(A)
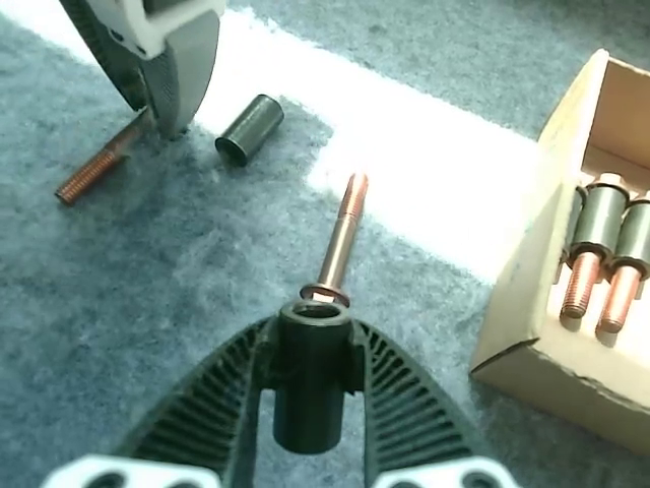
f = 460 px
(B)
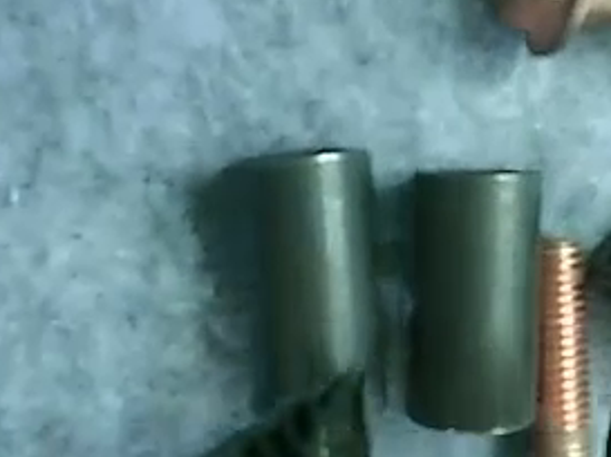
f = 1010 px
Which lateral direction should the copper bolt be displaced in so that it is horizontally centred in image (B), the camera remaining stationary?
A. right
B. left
B. left
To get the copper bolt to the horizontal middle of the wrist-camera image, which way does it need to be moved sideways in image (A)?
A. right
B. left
B. left
